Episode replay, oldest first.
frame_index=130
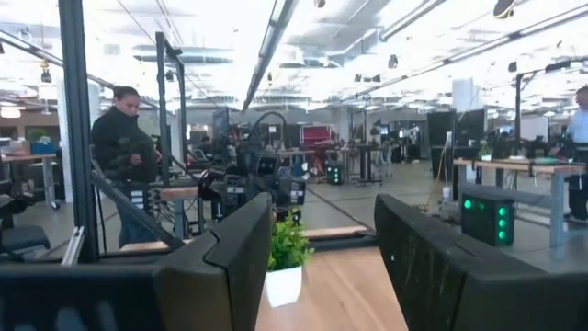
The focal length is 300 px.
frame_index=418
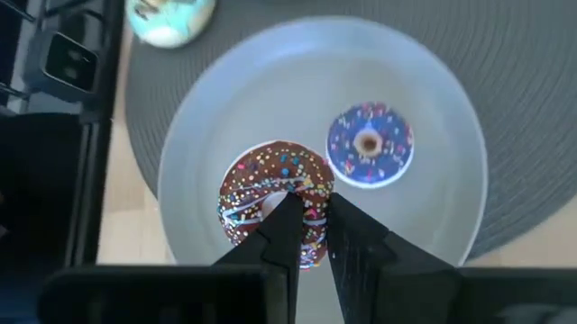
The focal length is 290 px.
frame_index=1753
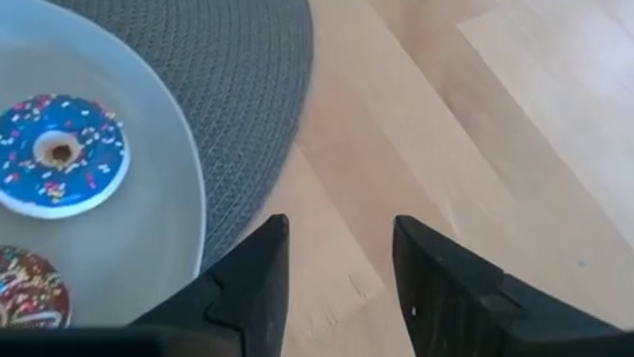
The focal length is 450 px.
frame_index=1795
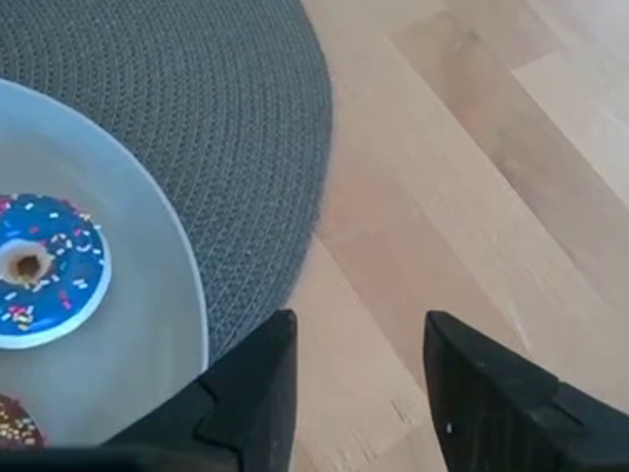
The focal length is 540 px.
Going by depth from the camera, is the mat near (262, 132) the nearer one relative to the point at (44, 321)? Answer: No.
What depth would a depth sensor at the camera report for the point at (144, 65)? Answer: 0.8 feet.
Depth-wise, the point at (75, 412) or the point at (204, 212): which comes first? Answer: The point at (75, 412).
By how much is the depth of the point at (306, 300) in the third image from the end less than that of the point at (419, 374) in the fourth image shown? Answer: 0.1 feet.
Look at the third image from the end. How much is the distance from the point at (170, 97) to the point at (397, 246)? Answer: 0.8 feet.
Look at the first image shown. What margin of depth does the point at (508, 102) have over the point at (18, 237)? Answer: 7.3 feet.
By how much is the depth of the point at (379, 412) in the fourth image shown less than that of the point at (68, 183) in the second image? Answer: 0.2 feet.
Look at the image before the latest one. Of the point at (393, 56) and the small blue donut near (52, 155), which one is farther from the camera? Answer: The point at (393, 56).
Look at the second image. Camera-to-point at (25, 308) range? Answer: 0.8 feet.
